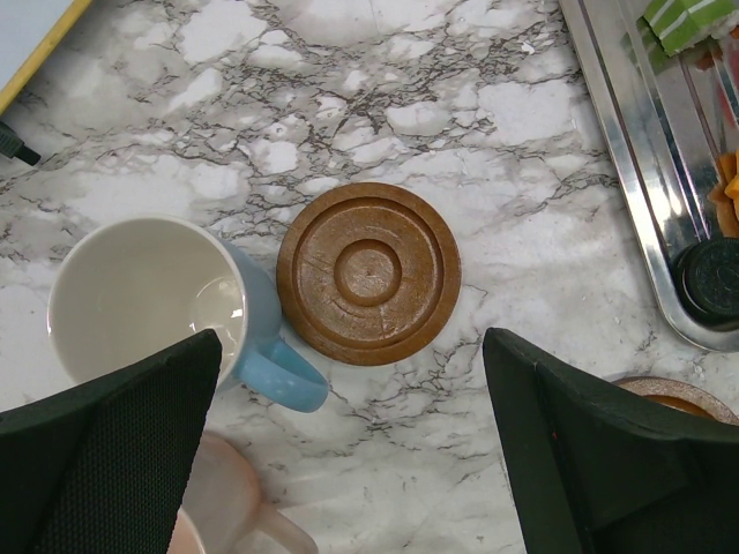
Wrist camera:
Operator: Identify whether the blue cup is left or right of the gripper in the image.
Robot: left
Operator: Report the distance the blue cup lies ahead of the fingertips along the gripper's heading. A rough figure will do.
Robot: 7 centimeters
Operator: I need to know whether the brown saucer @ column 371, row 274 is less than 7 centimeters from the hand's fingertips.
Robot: no
